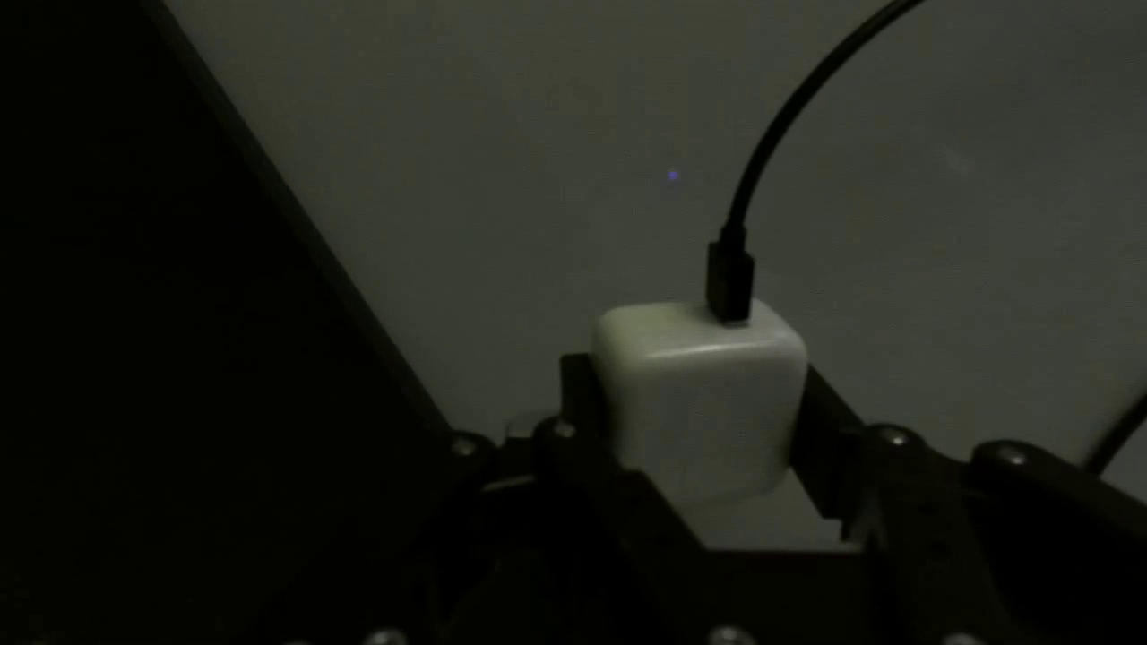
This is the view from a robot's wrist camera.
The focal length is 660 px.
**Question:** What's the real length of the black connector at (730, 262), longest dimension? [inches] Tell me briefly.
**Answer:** Probably 0.8 in.

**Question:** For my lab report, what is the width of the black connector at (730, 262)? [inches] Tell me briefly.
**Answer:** 0.4 in wide.

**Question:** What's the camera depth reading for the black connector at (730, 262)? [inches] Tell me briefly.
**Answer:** Close to 5.7 in.

